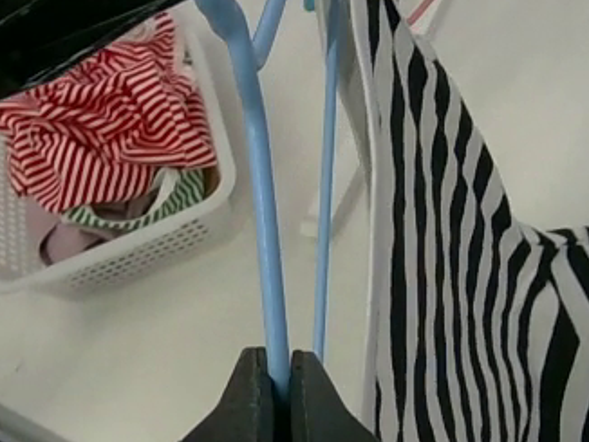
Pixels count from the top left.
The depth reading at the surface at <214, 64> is 896 mm.
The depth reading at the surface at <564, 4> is 779 mm.
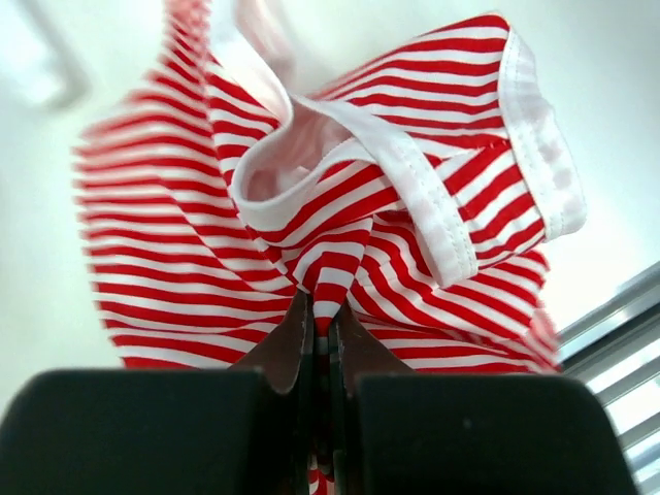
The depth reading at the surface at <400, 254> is 132 mm.
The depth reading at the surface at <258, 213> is 134 mm.
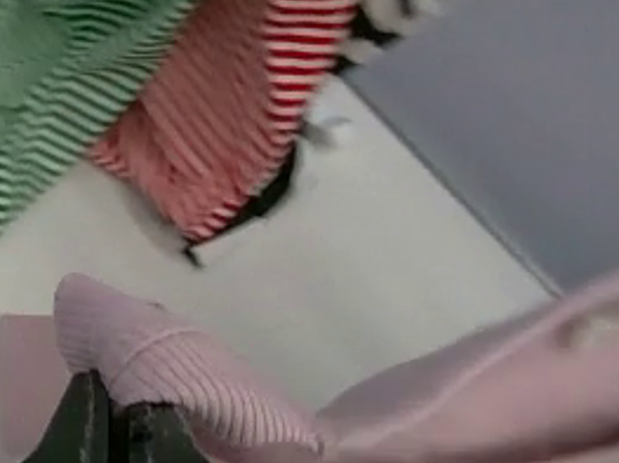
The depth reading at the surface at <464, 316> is 733 mm.
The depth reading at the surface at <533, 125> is 835 mm.
